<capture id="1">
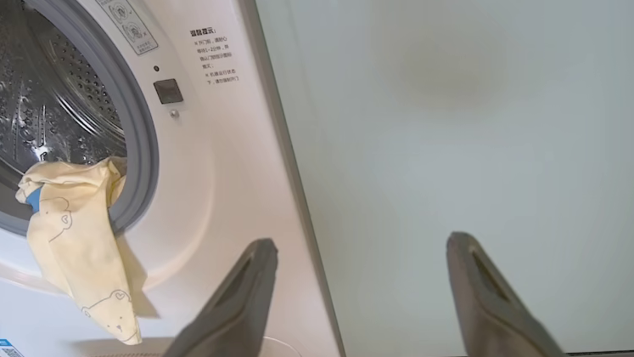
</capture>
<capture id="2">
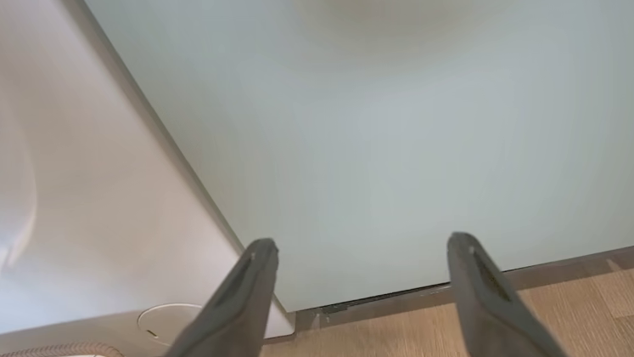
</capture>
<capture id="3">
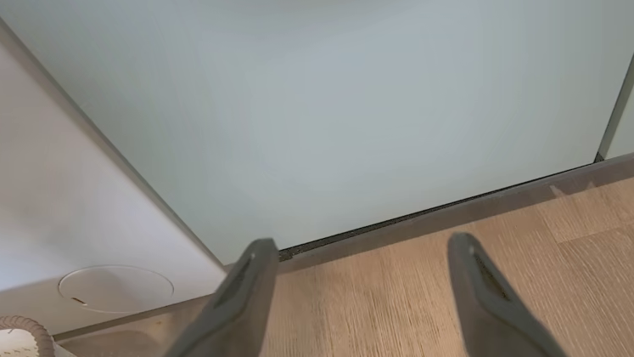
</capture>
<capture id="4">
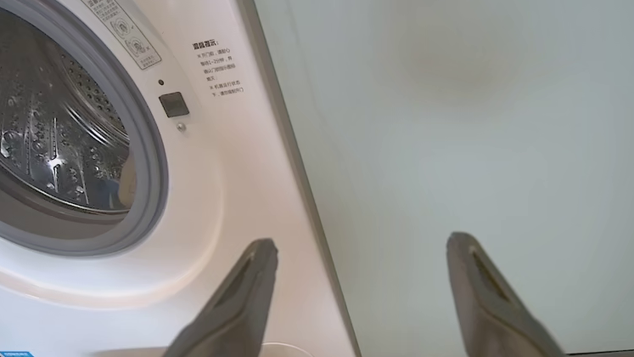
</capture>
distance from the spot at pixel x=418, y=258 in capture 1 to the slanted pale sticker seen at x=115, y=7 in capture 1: 38 centimeters
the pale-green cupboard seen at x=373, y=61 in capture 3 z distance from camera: 29 centimeters
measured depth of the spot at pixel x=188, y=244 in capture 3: 43 centimeters
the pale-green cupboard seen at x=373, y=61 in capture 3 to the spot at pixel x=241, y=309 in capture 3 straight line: 24 centimeters
